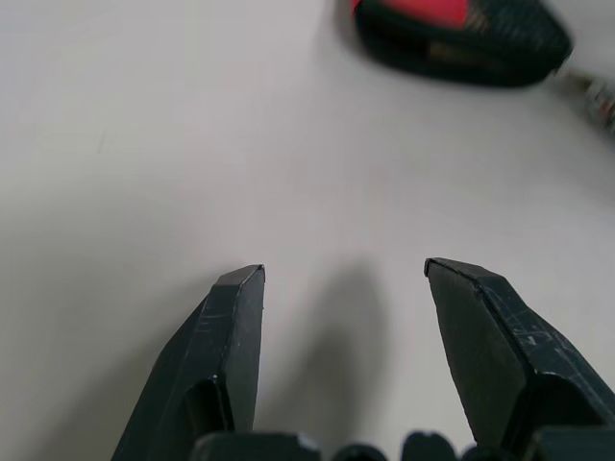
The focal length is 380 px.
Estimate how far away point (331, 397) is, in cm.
11.0
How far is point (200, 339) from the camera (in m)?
0.067
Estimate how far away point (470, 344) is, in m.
0.078
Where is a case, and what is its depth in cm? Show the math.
Location: (462, 34)
Endpoints: (362, 43), (572, 43)
Size in pixels = 572 − 362 = 210 px
True size ≈ 11.2 cm
Distance = focal length × true size ÷ size in pixels = 380 × 11.2 ÷ 210 = 20.3 cm
